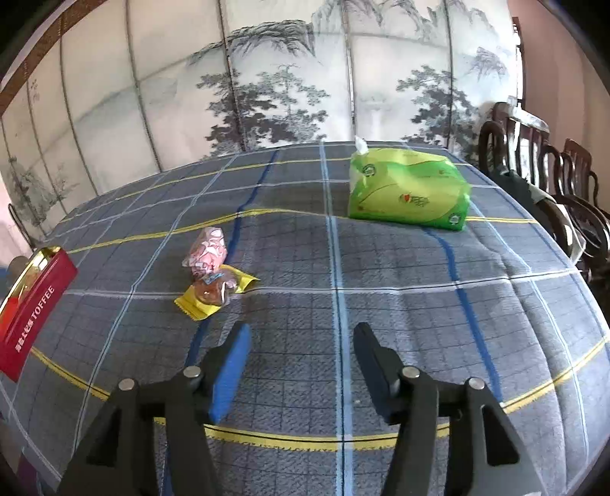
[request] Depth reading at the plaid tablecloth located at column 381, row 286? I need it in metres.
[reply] 0.178 meters.
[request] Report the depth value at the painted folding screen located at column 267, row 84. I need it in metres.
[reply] 0.750 meters.
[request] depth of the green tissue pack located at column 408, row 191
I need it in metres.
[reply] 0.208 meters.
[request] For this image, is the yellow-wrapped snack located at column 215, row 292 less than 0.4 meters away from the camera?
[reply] Yes.
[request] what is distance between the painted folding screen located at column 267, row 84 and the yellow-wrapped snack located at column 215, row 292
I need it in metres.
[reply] 0.956 meters.
